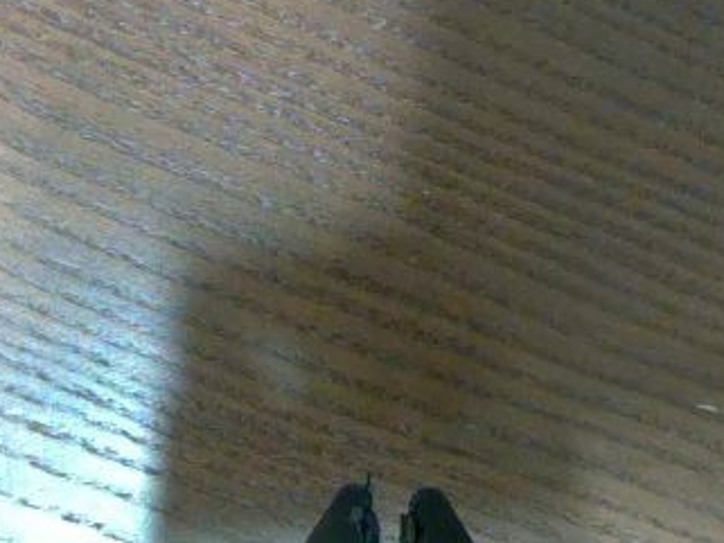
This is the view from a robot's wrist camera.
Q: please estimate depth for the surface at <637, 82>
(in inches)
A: 4.3 inches
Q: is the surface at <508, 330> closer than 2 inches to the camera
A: no
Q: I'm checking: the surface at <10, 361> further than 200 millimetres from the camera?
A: no
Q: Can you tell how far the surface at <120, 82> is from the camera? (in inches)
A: 4.2 inches
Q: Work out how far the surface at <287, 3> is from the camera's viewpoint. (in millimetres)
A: 106 millimetres
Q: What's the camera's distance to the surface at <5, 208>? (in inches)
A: 4.2 inches
